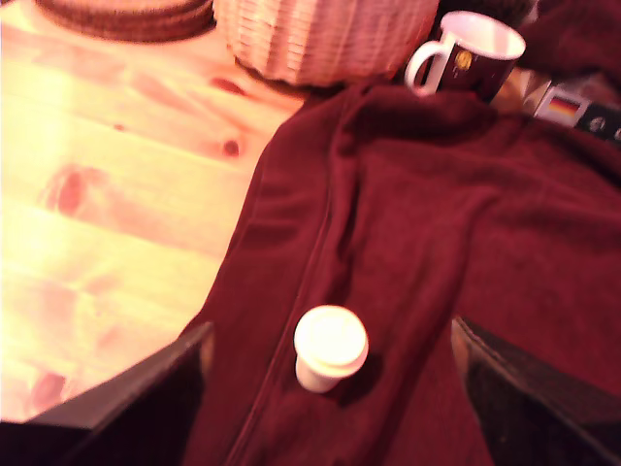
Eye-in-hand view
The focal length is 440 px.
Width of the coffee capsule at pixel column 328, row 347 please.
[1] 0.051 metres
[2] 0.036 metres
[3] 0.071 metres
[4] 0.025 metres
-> 2
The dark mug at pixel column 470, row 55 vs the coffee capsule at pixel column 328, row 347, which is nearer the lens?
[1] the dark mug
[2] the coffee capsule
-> 2
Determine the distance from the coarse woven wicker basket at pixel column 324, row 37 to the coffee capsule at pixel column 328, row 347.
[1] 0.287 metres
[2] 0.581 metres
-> 1
